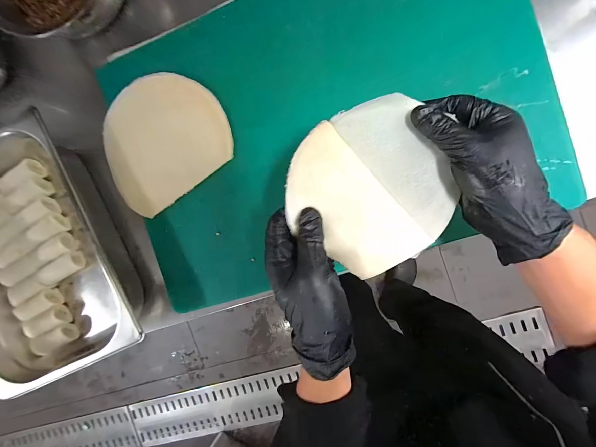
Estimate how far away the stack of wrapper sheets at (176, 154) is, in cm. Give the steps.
Edge pixels: (113, 179), (218, 100)
Physical span ≈ 17.0 cm
Apparent span = √((218 − 113)² + (179 − 100)²) = 131 px
Focal length ≈ 270 px
Depth = focal length × physical span / apparent span = 270 × 17.0 / 131 = 35.0 cm
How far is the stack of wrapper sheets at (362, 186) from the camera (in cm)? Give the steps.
Edge pixels: (288, 226), (447, 157)
Physical span ≈ 15.9 cm
Apparent span = √((447 − 288)² + (226 − 157)²) = 173 px
Depth = focal length × physical span / apparent span = 270 × 15.9 / 173 = 24.8 cm
